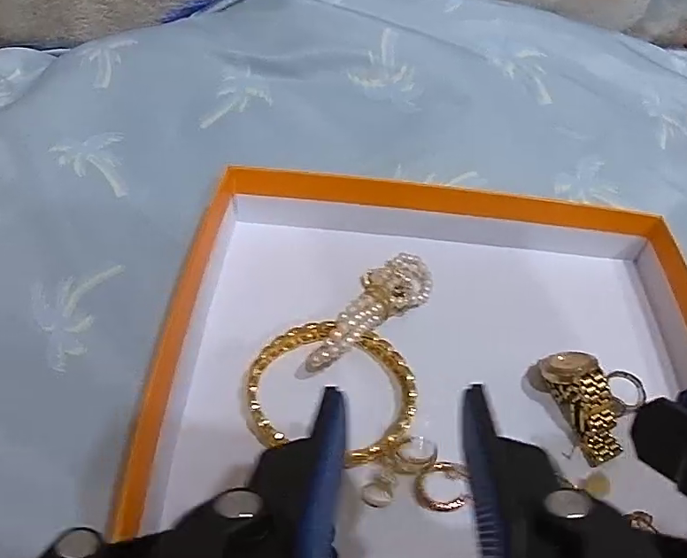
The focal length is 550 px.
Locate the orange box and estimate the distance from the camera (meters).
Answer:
(443,205), 0.234 meters

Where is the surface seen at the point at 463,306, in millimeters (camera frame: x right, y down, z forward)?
(50, 12, 224)

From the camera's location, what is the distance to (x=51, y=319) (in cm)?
20.3

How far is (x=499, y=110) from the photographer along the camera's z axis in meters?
0.286

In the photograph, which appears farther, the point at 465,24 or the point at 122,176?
the point at 465,24

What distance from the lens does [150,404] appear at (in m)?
0.157

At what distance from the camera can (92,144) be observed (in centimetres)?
26.1

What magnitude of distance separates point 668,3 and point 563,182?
22.0 centimetres

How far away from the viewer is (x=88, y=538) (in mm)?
72

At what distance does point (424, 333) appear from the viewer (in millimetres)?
214

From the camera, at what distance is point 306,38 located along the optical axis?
29.9 cm

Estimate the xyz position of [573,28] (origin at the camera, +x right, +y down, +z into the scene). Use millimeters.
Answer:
(153, -171, 319)

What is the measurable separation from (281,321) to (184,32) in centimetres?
21.7

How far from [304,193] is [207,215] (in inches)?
1.79

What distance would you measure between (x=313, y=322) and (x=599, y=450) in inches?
4.73

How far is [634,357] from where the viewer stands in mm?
210

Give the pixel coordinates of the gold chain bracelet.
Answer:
(281, 370)

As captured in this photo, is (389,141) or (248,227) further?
(389,141)
